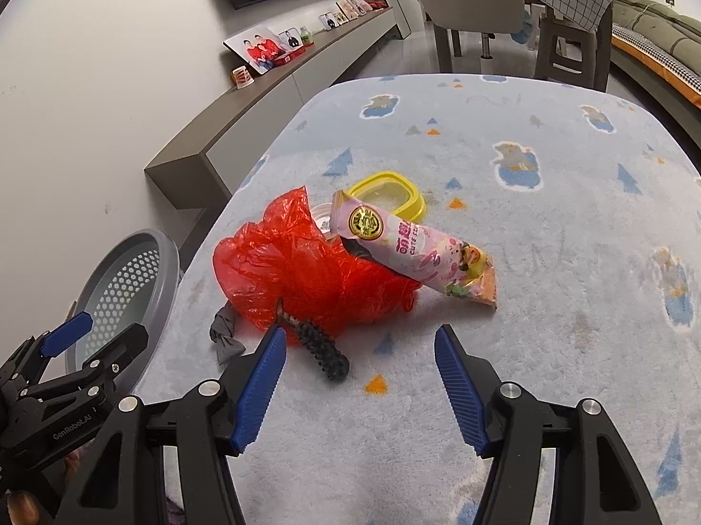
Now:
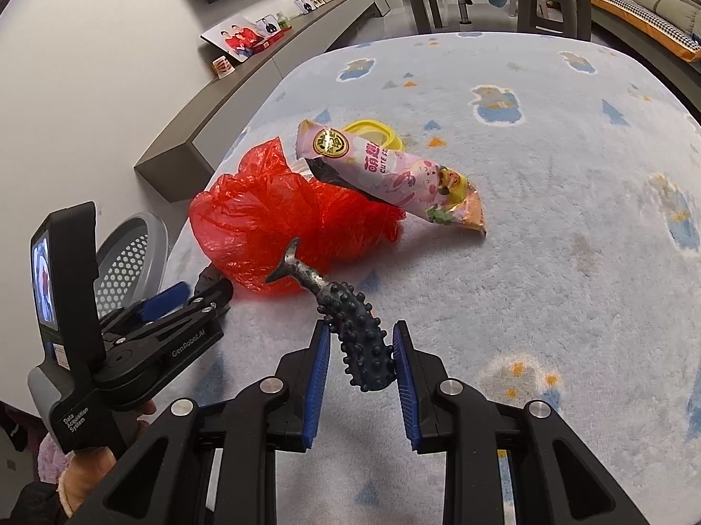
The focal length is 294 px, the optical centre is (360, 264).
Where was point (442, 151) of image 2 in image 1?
[462, 214]
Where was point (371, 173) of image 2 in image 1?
[401, 255]
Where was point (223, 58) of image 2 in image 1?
[243, 68]
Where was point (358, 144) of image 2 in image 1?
[392, 224]
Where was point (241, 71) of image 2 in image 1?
[260, 84]
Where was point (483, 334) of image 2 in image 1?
hidden
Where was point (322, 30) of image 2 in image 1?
[343, 49]
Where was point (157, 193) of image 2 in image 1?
[165, 199]
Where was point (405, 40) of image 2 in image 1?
[429, 78]
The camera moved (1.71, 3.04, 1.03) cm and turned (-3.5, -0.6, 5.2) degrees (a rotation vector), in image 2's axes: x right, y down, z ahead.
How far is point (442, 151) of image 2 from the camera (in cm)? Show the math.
Match in image 1: (462, 214)
Lens distortion: too large to triangulate
Estimated depth ~ 23.4 cm
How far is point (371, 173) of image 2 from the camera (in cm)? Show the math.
Match in image 1: (401, 255)
Lens distortion: small
Without the rotation = (401, 255) rotated by (3.5, 0.6, -5.2) degrees = (403, 233)
Disparity in y = 233 - 173 = 60 px
Pixels from centre = 233 - 264 = -31 px
Depth = (focal length * move down - pixels from centre * move ahead) / disparity = (294 * 3.04 - (-31) * 1.03) / 60 = (893.76 - (-31.93)) / 60 = 925.69 / 60 = 15.4 cm
